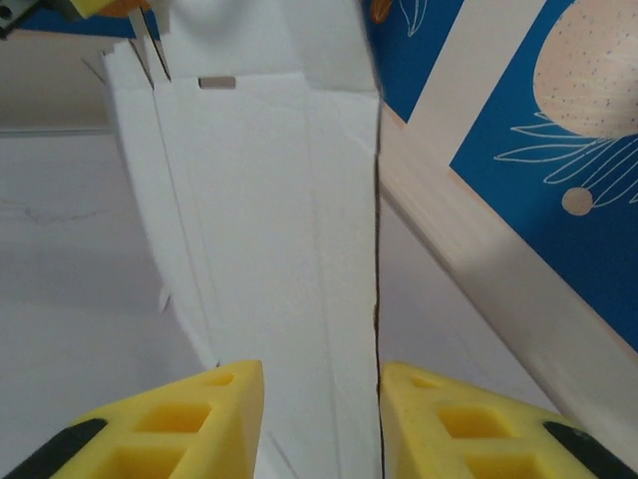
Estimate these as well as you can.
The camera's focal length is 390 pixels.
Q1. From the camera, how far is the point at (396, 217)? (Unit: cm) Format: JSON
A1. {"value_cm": 72.5}

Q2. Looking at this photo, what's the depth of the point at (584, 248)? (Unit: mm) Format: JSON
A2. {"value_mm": 479}

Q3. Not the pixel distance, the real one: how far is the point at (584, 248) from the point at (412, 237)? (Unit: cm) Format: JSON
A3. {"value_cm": 27.1}

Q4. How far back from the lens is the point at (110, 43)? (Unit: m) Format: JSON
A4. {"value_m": 0.662}

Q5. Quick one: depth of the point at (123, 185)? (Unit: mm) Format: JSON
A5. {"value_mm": 604}

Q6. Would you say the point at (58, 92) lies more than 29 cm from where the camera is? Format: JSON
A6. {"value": true}

